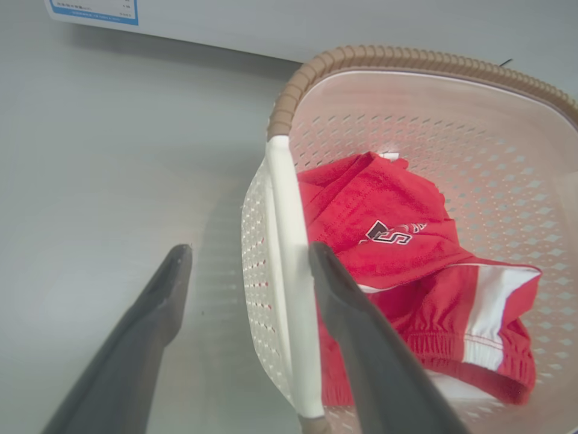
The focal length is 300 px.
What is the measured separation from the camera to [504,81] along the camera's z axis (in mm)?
211

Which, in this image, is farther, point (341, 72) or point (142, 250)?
point (142, 250)

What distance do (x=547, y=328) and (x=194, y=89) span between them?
394 millimetres

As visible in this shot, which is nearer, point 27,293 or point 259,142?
point 27,293

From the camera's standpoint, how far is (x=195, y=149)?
0.29 m

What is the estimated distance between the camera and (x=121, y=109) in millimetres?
270

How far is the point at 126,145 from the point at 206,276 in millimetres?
144

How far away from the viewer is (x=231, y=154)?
0.988 ft

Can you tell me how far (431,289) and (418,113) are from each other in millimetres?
135

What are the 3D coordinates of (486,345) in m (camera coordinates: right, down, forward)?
(0.116, 0.075, 0.179)

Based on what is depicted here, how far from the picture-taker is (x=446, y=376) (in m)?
0.21

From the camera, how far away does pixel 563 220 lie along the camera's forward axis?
0.27m

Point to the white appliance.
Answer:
(93, 9)

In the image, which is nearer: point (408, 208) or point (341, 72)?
point (341, 72)

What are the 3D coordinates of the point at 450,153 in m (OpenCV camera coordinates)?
(0.152, -0.060, 0.300)

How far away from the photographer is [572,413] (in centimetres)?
19.5

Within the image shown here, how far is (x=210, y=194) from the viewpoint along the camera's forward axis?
282mm

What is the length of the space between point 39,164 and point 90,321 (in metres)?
0.14
